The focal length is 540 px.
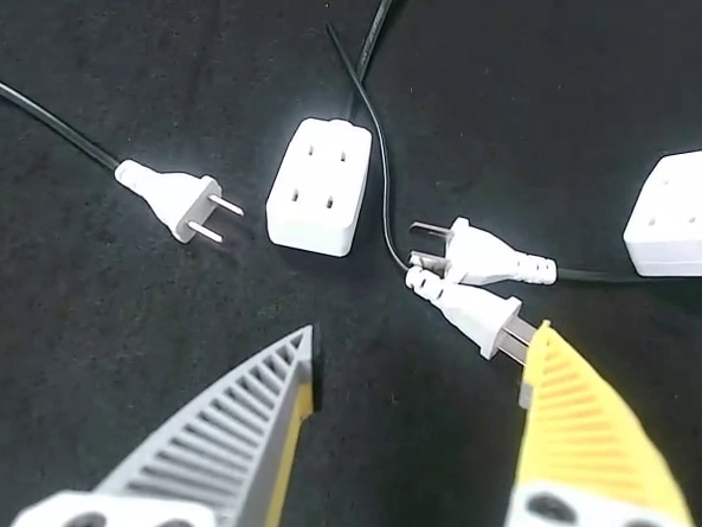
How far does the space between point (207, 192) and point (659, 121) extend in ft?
0.612

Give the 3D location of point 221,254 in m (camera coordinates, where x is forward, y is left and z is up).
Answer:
(0.194, 0.047, 0.003)

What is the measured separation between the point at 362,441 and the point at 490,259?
74mm

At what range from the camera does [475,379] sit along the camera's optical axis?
0.179m

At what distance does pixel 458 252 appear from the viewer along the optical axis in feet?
0.607

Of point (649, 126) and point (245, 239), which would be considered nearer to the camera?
point (245, 239)

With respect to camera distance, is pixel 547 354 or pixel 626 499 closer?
pixel 626 499

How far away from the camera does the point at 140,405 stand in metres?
0.172

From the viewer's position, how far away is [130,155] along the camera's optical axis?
21.0 cm

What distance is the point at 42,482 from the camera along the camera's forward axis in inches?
6.40

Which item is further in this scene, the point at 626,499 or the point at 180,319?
the point at 180,319

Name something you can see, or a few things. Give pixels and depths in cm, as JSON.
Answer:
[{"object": "white outlet block", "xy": [320, 186], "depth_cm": 18.2}]

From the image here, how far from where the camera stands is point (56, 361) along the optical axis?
0.177m

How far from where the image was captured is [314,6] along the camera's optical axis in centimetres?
24.6

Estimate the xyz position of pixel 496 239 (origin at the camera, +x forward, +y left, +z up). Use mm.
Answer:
(190, -51, 8)

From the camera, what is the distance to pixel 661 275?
186 millimetres

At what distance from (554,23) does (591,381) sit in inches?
8.12

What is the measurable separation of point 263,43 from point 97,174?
0.091 metres
